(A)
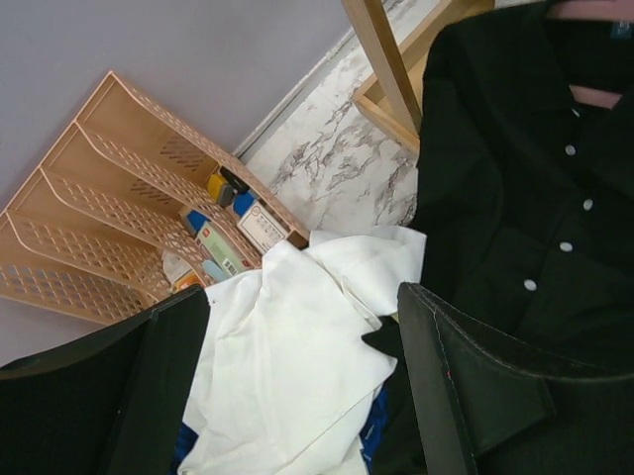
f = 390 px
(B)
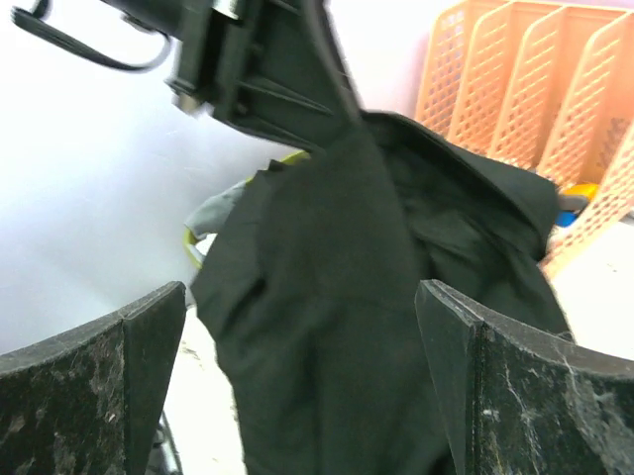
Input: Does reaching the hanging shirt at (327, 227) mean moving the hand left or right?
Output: Right
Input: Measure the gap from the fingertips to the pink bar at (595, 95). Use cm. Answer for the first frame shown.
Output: About 41.8 centimetres
